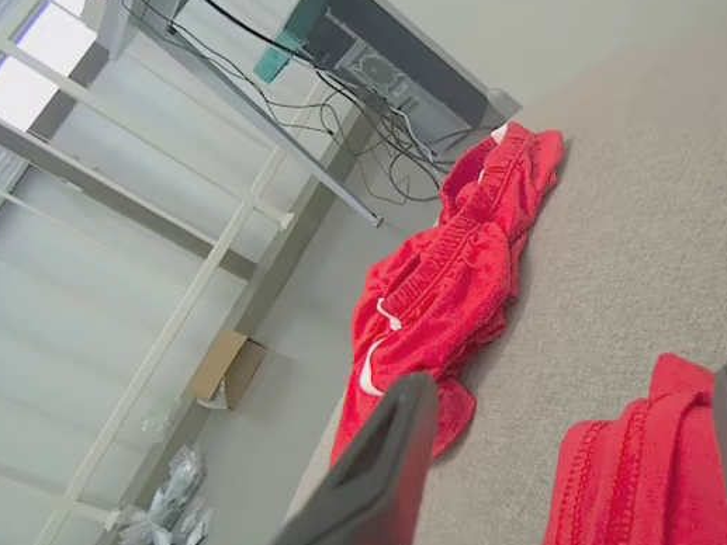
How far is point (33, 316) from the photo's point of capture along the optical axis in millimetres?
2447

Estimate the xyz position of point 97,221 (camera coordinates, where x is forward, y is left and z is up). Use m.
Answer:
(2.499, 0.796, 0.151)

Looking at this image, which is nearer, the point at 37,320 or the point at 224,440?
the point at 224,440

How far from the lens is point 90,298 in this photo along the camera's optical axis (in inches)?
97.95

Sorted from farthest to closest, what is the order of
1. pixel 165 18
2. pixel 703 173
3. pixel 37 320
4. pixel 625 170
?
pixel 37 320 → pixel 165 18 → pixel 625 170 → pixel 703 173

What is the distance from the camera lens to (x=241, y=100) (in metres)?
1.86

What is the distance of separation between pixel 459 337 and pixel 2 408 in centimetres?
237.3

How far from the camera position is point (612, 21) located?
825 millimetres

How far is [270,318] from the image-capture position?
2483 mm

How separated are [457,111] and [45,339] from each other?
1513 millimetres

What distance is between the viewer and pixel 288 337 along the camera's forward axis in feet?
7.20

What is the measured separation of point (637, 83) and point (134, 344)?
90.84 inches

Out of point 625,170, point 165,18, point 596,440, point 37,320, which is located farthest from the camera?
point 37,320

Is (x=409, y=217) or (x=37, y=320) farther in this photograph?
(x=37, y=320)

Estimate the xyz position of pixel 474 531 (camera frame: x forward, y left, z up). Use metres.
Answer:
(0.294, -0.046, -0.113)

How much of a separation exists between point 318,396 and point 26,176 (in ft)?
4.15

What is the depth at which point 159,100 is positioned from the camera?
8.344ft

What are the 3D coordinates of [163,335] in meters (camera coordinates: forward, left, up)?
(2.519, 0.623, -0.211)

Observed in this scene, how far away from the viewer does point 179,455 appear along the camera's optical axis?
2.26 metres

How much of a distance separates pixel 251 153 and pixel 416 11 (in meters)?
1.64

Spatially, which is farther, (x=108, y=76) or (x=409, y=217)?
(x=108, y=76)

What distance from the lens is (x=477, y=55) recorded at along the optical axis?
1036mm

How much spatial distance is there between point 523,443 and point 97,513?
2.39 meters
